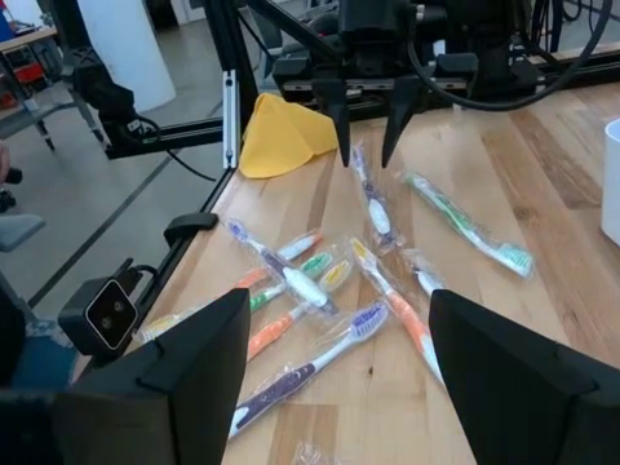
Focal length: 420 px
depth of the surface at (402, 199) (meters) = 0.435
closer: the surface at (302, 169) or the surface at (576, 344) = surface at (576, 344)
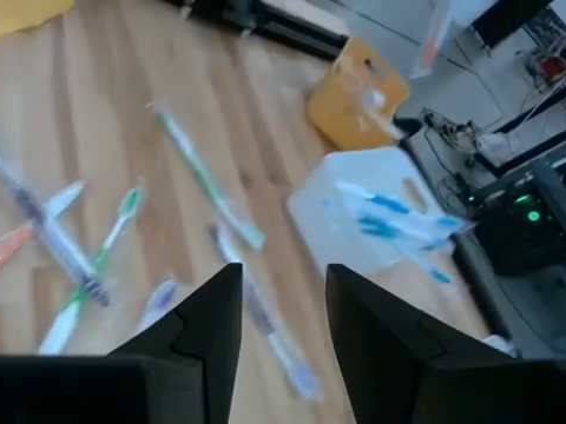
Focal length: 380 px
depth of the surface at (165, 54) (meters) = 0.468
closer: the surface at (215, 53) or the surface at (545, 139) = surface at (215, 53)
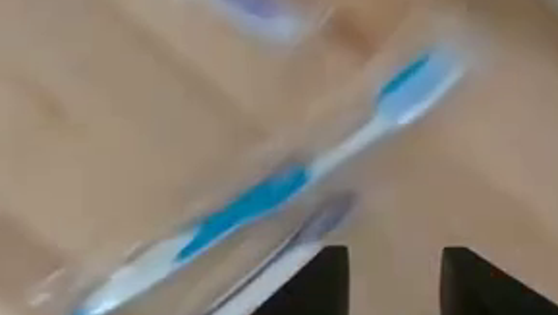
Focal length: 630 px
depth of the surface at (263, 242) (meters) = 0.244
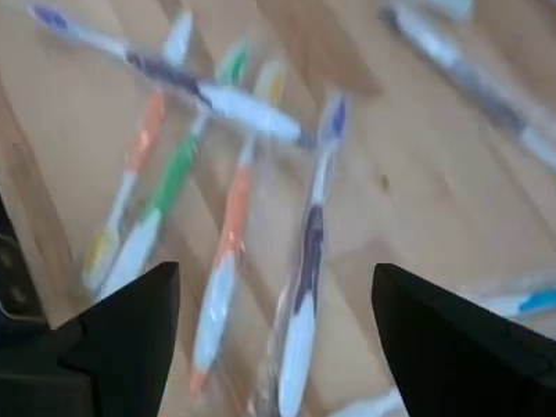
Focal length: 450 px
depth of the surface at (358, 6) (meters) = 0.306
